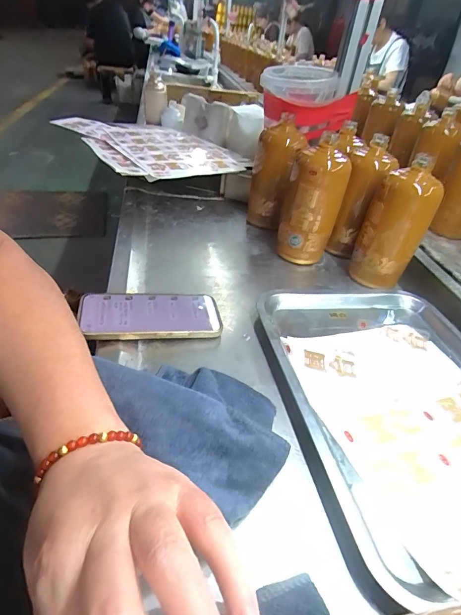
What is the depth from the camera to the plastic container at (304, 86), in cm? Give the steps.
Edges: (259, 80), (337, 85)
Actual size across the view ≈ 14.2 cm
Size in the image = √((337 - 259)² + (85 - 80)²) = 78 px
Focal length ≈ 380 px
Depth = focal length · actual size / size in the image = 380 · 14.2 / 78 = 69.2 cm
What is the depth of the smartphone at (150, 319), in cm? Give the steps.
Edges: (77, 316), (220, 316)
Actual size across the view ≈ 16.5 cm
Size in the image = 220 - 77 = 143 px
Depth = focal length · actual size / size in the image = 380 · 16.5 / 143 = 43.8 cm
